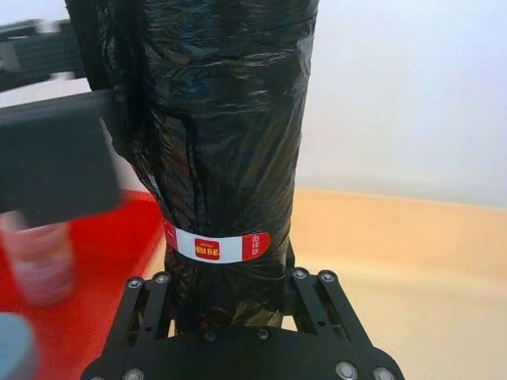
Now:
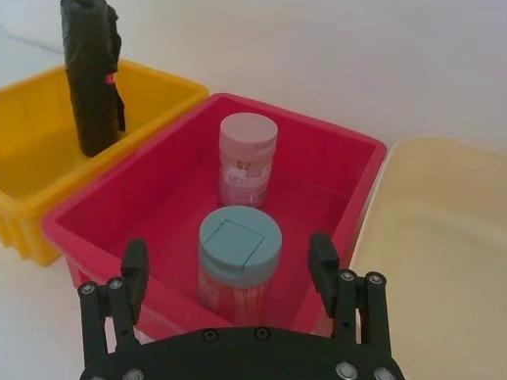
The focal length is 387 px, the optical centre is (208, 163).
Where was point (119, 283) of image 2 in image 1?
on the gripper
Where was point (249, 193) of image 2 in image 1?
[48, 285]
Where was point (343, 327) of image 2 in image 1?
on the gripper
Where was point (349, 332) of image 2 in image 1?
on the gripper
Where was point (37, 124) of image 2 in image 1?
out of view
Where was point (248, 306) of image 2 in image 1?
out of view
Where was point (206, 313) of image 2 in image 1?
out of view
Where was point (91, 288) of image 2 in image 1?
on the gripper
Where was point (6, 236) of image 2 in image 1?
out of view
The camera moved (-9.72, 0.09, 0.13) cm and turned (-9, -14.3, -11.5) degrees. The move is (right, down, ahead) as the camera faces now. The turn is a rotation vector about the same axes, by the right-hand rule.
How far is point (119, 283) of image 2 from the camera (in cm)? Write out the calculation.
Match in image 1: it moves with the camera, so can't triangulate
Estimated depth ≈ 14.6 cm
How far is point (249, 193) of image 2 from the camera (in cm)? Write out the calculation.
Match in image 1: (48, 285)
Lens distortion: small
Corrected for the turn = (48, 285) rotated by (9, 14.3, 11.5) degrees = (142, 193)
Shift in x = 142 − 249 = -107 px
Pixels from centre = 142 − 208 = -66 px
Depth = (focal length × move right − pixels from centre × move ahead) / shift = (387 × (-9.72) − (-66) × 0.13) / (-107) = (-3761.64 − (-8.58)) / (-107) = -3753.06 / (-107) = 35.1 cm
